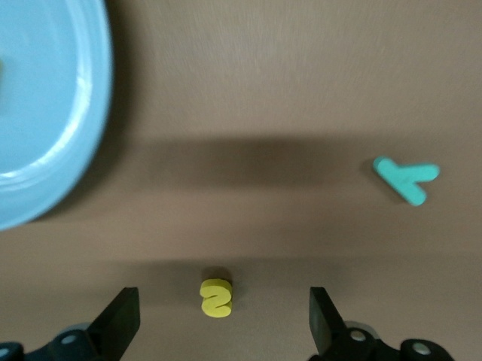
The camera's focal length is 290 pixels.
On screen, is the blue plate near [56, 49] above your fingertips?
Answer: Yes.
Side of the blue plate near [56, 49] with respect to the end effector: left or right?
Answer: Left.
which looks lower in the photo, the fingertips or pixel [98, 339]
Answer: Pixel [98, 339].
